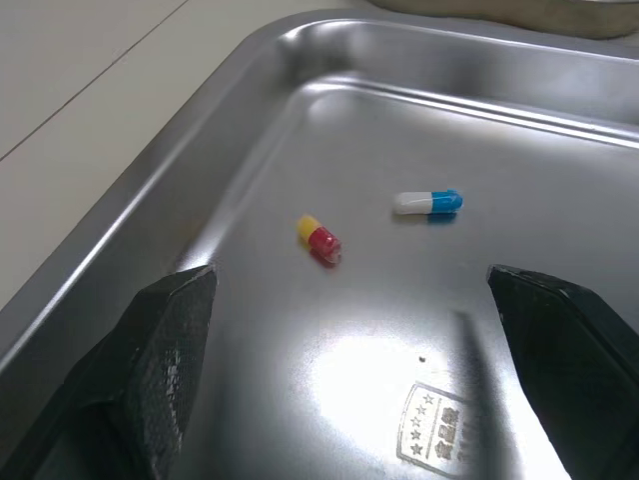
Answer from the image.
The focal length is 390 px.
Estimate how far pixel <218, 161> lies from pixel <337, 466> in the physical scene. In millimeters, please.
=> approximately 102 millimeters
Camera-to-red-yellow capsule range? In millimeters, please. Not visible? Then just say 'None'.
=> approximately 124 millimeters
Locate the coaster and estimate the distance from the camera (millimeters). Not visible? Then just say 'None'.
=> None
Pixel <412, 337> — depth? In millimeters, please.
=> approximately 113 millimeters
